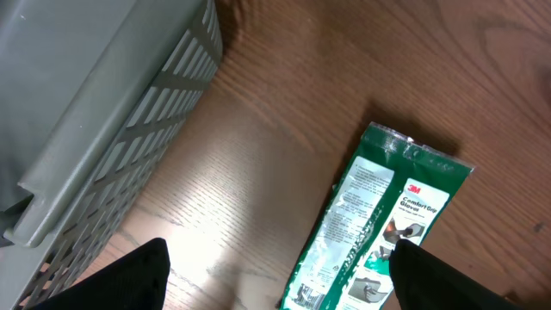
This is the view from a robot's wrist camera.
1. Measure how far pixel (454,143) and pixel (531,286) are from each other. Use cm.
24.9
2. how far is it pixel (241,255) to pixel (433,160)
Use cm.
28.1
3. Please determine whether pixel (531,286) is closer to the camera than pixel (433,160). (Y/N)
N
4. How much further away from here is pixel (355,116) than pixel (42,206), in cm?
22.5
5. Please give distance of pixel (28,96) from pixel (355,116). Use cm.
42.7
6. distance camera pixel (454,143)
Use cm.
37.3
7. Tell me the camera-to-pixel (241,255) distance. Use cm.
39.3
